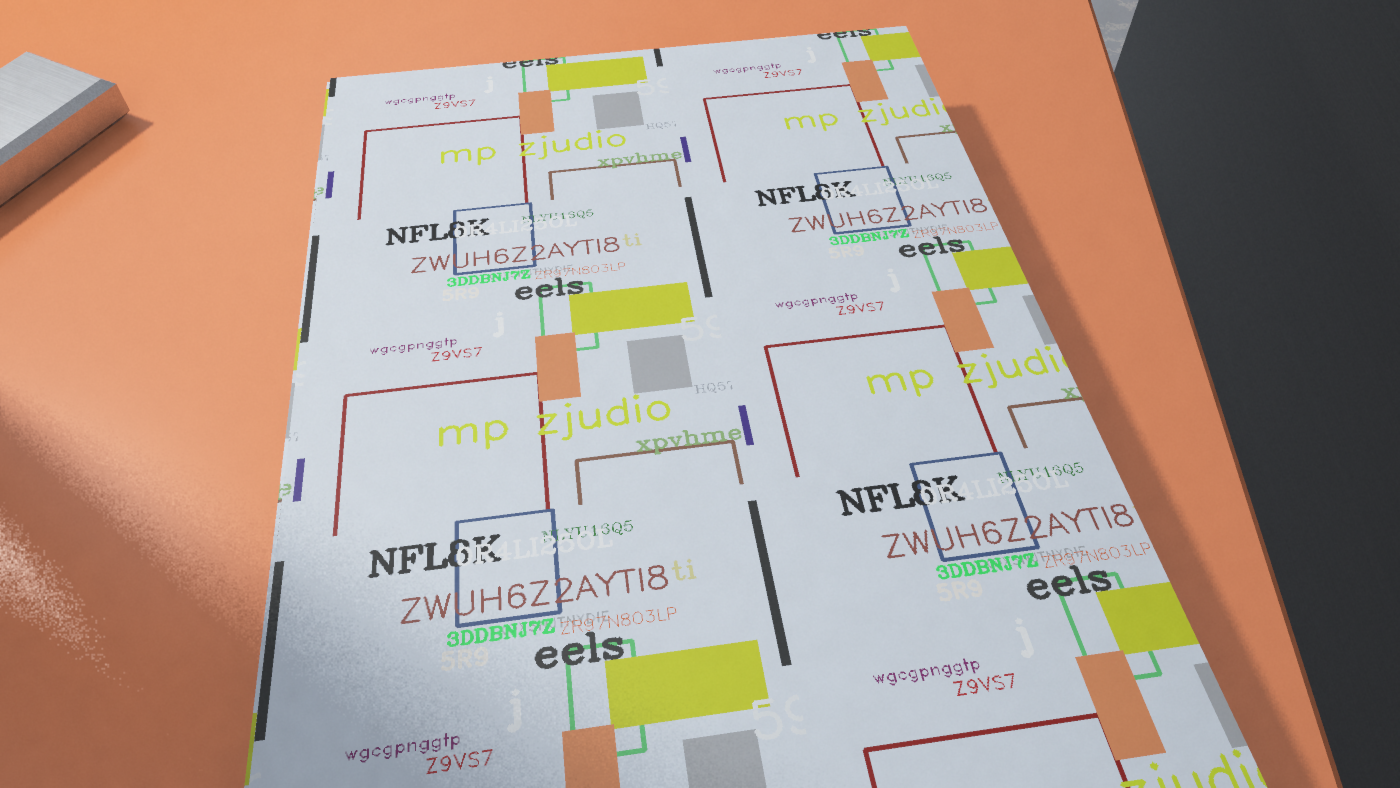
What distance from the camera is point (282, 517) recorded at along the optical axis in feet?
0.576

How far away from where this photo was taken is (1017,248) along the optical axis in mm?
242

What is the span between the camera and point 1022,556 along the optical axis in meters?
0.170

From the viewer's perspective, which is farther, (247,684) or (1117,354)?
(1117,354)

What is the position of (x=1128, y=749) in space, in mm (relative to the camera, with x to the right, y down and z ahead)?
(60, 50, 151)

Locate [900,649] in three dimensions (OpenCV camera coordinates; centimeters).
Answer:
(3.0, 3.8, 16.0)

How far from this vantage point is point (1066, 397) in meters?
0.190

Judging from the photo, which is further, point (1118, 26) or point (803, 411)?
point (1118, 26)

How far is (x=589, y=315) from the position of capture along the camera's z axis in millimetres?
203

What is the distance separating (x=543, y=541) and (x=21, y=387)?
0.410 feet

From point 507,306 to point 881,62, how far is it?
0.112 metres

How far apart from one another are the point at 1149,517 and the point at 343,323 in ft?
0.507

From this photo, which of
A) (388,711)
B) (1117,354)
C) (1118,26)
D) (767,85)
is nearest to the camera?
(388,711)

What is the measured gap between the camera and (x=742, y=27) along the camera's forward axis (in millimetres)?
298

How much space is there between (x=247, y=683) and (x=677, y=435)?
83mm

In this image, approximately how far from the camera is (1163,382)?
21.7 centimetres

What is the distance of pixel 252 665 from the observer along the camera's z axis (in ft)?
0.592

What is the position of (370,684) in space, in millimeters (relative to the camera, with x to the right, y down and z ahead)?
(-48, 43, 157)

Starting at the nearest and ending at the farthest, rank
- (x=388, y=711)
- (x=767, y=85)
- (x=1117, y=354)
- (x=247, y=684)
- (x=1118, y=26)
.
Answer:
(x=388, y=711) < (x=247, y=684) < (x=1117, y=354) < (x=767, y=85) < (x=1118, y=26)

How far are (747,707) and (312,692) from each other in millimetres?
64

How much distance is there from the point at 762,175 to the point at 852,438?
71 millimetres

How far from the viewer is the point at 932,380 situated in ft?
0.632
